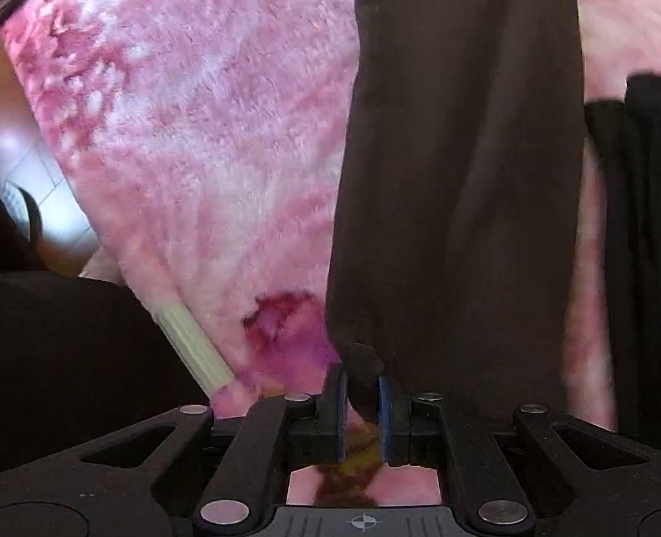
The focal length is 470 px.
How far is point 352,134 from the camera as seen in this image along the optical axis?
0.22 meters

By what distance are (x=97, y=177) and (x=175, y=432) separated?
221mm

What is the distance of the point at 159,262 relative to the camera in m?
0.24

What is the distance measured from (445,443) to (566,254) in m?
0.16

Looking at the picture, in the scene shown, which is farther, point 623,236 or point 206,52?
point 206,52

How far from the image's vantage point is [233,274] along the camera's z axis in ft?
0.78

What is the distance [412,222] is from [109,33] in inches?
9.72

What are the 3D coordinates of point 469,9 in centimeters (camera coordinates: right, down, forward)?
(7.9, -15.1, 23.9)

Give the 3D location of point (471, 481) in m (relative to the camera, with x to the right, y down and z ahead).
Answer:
(0.021, 0.032, 0.064)

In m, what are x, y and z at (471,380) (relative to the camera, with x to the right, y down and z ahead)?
(0.061, 0.049, 0.197)

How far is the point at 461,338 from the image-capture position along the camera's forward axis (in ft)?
0.66

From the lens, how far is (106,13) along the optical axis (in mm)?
281

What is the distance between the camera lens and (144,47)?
269 millimetres

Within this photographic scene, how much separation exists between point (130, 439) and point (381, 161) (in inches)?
6.62

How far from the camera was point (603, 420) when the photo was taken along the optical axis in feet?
0.63

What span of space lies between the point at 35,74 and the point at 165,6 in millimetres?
112

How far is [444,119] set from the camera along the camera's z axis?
0.725 feet

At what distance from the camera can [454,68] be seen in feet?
0.75

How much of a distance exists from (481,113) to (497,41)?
5.3 centimetres
